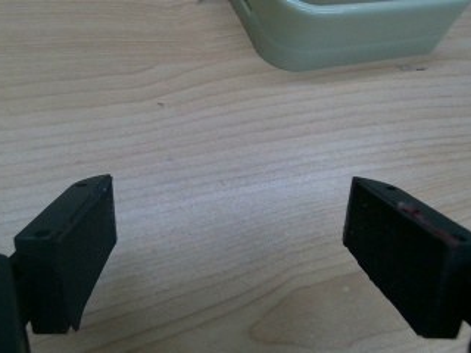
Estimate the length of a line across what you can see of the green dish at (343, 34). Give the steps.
Real size: about 11.3 cm
Edges: (249, 36), (443, 36)
Apparent size = 443 - 249 = 194 px
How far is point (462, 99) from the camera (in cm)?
17.7
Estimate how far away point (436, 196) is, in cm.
14.4
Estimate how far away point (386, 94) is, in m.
0.172
